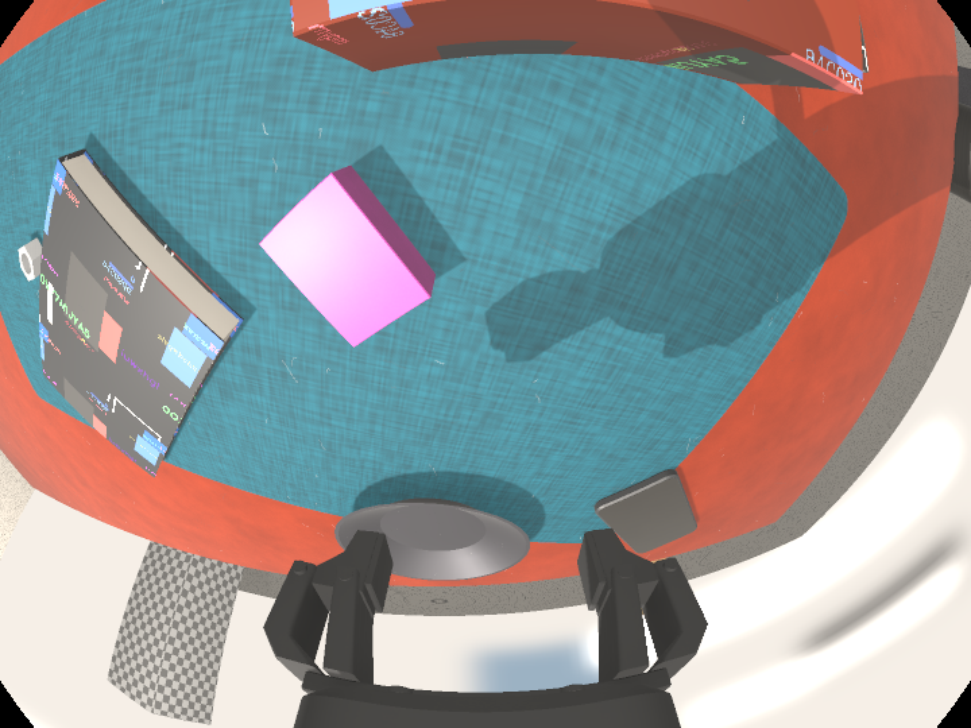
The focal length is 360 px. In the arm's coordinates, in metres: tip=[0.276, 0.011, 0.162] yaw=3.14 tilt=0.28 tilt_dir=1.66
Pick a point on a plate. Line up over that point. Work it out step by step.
Plate: at (440, 538)
Where the gripper would land: (478, 380)
Error right in the picture ≈ -0.036 m
Error up in the picture ≈ -0.170 m
Picture right, in the arm's axes = (cos(yaw), sin(yaw)) = (cos(3.14), sin(3.14)) = (-1.000, 0.002)
Picture up, in the arm's axes = (-sin(yaw), cos(yaw)) = (-0.002, -1.000)
Move = error right × picture right + error up × picture up = -0.036 × (-1.000, 0.002) + (-0.170) × (-0.002, -1.000) = (0.036, 0.170) m
New position = tip + move = (0.276, 0.011) + (0.036, 0.170) = (0.312, 0.181) m
Distance to move = √(0.036² + 0.170²) = 0.174 m
Already lined up (within 0.02 m)? 0.174 ≥ 0.02, so no
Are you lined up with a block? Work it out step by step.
Block: at (349, 256)
Where the gripper would land: (478, 380)
Error right in the picture ≈ -0.044 m
Error up in the picture ≈ 0.075 m
Picture right, in the arm's axes = (cos(yaw), sin(yaw)) = (cos(3.14), sin(3.14)) = (-1.000, 0.002)
Picture up, in the arm's axes = (-sin(yaw), cos(yaw)) = (-0.002, -1.000)
Move = error right × picture right + error up × picture up = -0.044 × (-1.000, 0.002) + 0.075 × (-0.002, -1.000) = (0.044, -0.075) m
New position = tip + move = (0.276, 0.011) + (0.044, -0.075) = (0.320, -0.064) m
Distance to move = √(0.044² + (-0.075)²) = 0.087 m
Lined up (within 0.02 m)? 0.087 ≥ 0.02, so no
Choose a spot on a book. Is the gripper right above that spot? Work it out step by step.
Book: at (123, 316)
Where the gripper would land: (478, 380)
Error right in the picture ≈ -0.186 m
Error up in the picture ≈ 0.064 m
Picture right, in the arm's axes = (cos(yaw), sin(yaw)) = (cos(3.14), sin(3.14)) = (-1.000, 0.002)
Picture up, in the arm's axes = (-sin(yaw), cos(yaw)) = (-0.002, -1.000)
Move = error right × picture right + error up × picture up = -0.186 × (-1.000, 0.002) + 0.064 × (-0.002, -1.000) = (0.186, -0.064) m
New position = tip + move = (0.276, 0.011) + (0.186, -0.064) = (0.462, -0.053) m
Distance to move = √(0.186² + (-0.064)²) = 0.197 m
Lined up (within 0.02 m)? 0.197 ≥ 0.02, so no
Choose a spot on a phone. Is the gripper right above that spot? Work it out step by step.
Phone: at (649, 512)
Where the gripper would land: (478, 380)
Error right in the picture ≈ 0.139 m
Error up in the picture ≈ -0.145 m
Picture right, in the arm's axes = (cos(yaw), sin(yaw)) = (cos(3.14), sin(3.14)) = (-1.000, 0.002)
Picture up, in the arm's axes = (-sin(yaw), cos(yaw)) = (-0.002, -1.000)
Move = error right × picture right + error up × picture up = 0.139 × (-1.000, 0.002) + (-0.145) × (-0.002, -1.000) = (-0.139, 0.145) m
New position = tip + move = (0.276, 0.011) + (-0.139, 0.145) = (0.137, 0.156) m
Distance to move = √((-0.139)² + 0.145²) = 0.201 m
Lined up (within 0.02 m)? 0.201 ≥ 0.02, so no
